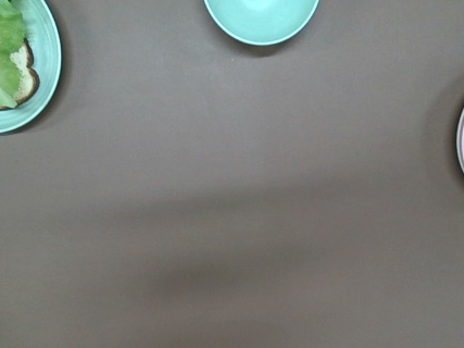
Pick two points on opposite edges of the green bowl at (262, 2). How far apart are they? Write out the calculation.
Physical span ≈ 12.4 cm
Edges: (208, 8), (315, 8)
Span in the image = 315 − 208 = 107 px
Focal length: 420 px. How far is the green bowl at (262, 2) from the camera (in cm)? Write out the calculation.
Distance from the camera = focal length × physical span / span in the image = 420 × 12.4 / 107 = 48.7 cm
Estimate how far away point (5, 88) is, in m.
0.49
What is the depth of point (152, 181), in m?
0.56
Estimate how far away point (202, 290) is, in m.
0.61
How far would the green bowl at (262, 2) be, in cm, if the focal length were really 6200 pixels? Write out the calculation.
Distance from the camera = focal length × physical span / span in the image = 6200 × 12.4 / 107 = 718.5 cm
